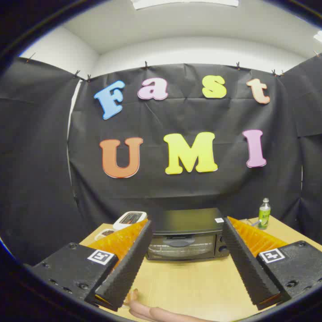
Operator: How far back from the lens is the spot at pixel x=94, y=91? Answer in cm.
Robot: 117.3 cm
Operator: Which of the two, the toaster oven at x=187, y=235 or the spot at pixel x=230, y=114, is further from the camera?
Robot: The spot at pixel x=230, y=114
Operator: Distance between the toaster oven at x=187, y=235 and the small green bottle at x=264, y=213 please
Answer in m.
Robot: 0.440 m
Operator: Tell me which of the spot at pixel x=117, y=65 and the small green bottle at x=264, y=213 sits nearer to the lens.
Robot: The small green bottle at x=264, y=213
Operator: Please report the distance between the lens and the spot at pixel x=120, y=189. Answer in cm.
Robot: 97.3 cm
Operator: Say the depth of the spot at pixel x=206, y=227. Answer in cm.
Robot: 43.8 cm
